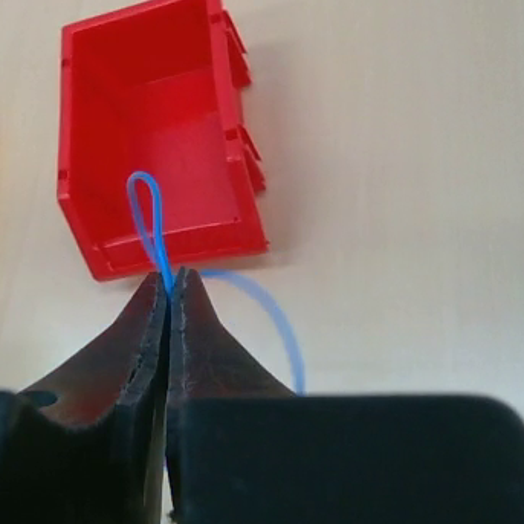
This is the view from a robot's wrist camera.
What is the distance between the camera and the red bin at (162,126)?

18 inches.

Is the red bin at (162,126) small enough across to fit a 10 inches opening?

Yep

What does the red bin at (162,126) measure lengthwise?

It's about 7 inches long.

